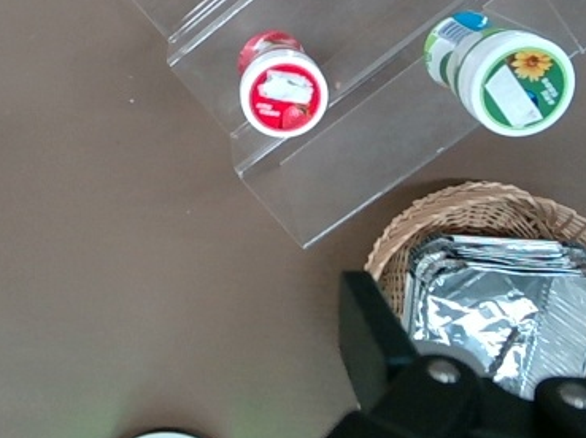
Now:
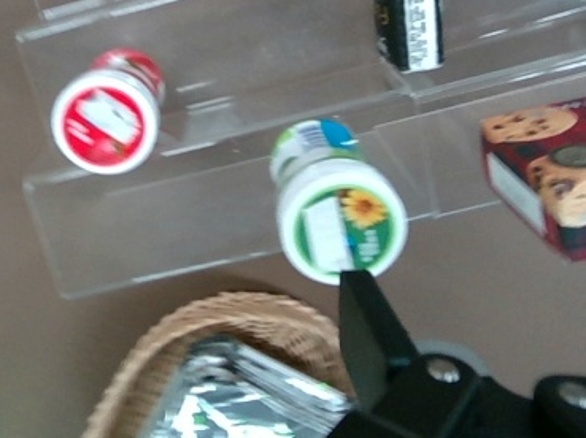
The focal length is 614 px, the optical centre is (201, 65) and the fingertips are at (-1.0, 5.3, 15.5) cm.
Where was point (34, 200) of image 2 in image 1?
[246, 182]
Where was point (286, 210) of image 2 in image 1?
[471, 91]
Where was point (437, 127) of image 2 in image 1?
out of view
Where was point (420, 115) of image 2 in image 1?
out of view
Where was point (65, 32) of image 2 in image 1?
[206, 41]
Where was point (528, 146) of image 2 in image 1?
out of view
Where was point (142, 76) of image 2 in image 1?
[290, 47]
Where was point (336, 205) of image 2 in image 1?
[509, 71]
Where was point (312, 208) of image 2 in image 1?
[490, 81]
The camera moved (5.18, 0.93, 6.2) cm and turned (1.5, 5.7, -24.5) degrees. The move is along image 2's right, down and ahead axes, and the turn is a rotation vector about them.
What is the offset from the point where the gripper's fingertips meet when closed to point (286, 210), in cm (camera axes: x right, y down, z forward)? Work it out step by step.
In image 1: (471, 91)
Lens distortion: small
Without the rotation = (471, 91) rotated by (-1.5, -5.7, 24.5) degrees = (367, 199)
Disparity in x = 367 − 286 = 81 px
Pixels from centre = 367 − 201 = 166 px
Depth = (focal length × move right − pixels from centre × move ahead) / disparity = (614 × 5.18 − 166 × 6.2) / 81 = (3180.52 − 1029.2) / 81 = 2151.32 / 81 = 26.6 cm
Right of the camera = (x − centre x) × depth / focal length = (286 − 201) × 26.6 / 614 = 3.7 cm
Down from the camera = (y − centre y) × depth / focal length = (210 − 65) × 26.6 / 614 = 6.3 cm
From the fingertips = (right, down, depth) − fingertips = (3.7, 6.3, 26.6) − (-1.0, 5.3, 15.5) = (4.7, 1.0, 11.1) cm
Would closing now pinch that exact spot? no
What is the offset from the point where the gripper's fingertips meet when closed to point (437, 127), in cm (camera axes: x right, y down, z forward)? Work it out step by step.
In image 1: out of view, so can't triangulate
Depth ≈ 34.4 cm
Right of the camera = (x − centre x) × depth / focal length = (437 − 201) × 34.4 / 614 = 13.2 cm
Down from the camera = (y − centre y) × depth / focal length = (127 − 65) × 34.4 / 614 = 3.5 cm
From the fingertips = (right, down, depth) − fingertips = (13.2, 3.5, 34.4) − (-1.0, 5.3, 15.5) = (14.2, -1.8, 18.9) cm
Would closing now pinch that exact spot? no
